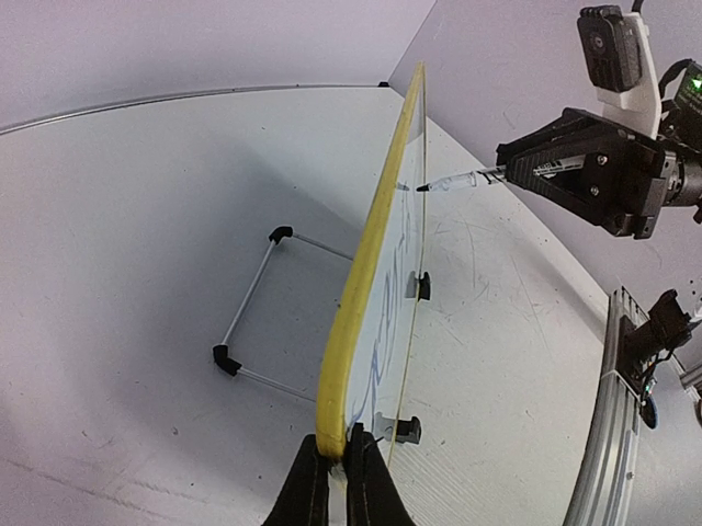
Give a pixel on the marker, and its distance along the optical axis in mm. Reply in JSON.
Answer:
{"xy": [462, 181], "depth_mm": 219}

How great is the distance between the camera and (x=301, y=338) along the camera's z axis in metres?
0.316

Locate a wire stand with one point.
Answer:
(250, 293)

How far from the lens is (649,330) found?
19.78 inches

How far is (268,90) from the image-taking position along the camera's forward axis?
0.592 meters

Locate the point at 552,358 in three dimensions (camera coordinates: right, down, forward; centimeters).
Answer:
(29.0, 14.2, 44.5)

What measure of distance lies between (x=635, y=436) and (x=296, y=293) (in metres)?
0.551

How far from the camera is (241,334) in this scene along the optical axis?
29.4cm

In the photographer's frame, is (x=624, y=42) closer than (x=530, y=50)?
Yes

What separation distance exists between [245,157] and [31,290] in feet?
0.971

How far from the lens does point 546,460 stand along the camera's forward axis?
1.073 ft

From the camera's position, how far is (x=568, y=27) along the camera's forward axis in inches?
22.56

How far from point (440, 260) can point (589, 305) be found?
15.09 inches

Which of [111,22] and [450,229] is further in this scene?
[450,229]

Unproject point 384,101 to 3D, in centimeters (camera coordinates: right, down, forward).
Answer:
(9.5, -34.5, 78.1)

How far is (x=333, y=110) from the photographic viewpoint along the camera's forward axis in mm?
639

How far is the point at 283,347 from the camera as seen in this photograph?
30.2 cm

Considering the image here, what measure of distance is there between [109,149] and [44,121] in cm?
12.7

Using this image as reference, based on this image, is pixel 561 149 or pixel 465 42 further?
pixel 465 42
